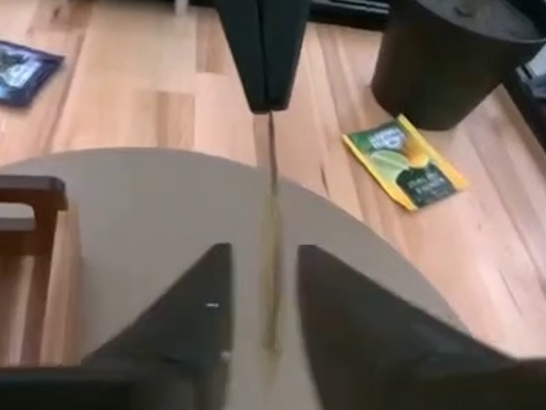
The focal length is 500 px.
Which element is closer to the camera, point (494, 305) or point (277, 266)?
point (277, 266)

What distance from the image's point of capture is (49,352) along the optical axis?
187 millimetres

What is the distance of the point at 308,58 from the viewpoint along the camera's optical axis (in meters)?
0.442

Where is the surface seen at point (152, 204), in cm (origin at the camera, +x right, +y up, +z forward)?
(-7.5, 0.0, 30.2)

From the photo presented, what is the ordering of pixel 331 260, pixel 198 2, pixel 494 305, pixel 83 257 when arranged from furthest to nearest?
pixel 198 2, pixel 494 305, pixel 83 257, pixel 331 260

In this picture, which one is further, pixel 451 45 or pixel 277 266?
pixel 451 45

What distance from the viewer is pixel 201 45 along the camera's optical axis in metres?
0.419

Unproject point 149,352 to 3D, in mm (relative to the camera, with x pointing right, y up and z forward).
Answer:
(-15, -18, 60)

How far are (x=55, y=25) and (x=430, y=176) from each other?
321 mm

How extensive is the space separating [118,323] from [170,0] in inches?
12.44

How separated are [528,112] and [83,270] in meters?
0.396

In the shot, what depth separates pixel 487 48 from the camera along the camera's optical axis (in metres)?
0.339

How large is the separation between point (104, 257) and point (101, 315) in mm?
35

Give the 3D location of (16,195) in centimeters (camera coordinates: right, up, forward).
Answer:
(-11.6, 0.4, 21.4)

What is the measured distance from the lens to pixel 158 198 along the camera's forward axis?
30.6cm

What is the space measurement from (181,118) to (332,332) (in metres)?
0.291

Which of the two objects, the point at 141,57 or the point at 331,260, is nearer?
the point at 331,260

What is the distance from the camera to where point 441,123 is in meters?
0.408

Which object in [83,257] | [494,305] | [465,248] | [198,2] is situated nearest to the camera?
[83,257]

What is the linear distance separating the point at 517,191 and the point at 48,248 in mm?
335

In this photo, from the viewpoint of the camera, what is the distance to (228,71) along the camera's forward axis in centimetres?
40.4

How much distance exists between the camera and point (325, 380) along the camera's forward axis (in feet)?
0.305

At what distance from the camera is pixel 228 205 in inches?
12.43
